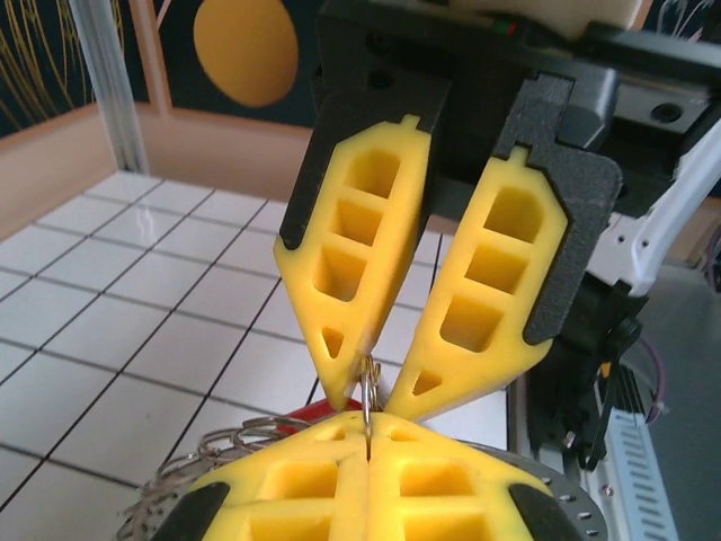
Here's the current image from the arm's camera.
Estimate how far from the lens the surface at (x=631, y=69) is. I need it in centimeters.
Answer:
10.2 cm
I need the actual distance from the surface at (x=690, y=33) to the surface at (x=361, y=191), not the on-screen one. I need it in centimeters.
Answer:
67.5 cm
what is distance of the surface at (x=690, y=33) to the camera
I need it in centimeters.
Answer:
55.2 cm
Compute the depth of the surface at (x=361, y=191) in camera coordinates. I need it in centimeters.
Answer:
9.8 cm
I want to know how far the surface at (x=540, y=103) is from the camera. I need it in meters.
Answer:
0.093 m
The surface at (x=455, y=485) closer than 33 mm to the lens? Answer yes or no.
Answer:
no
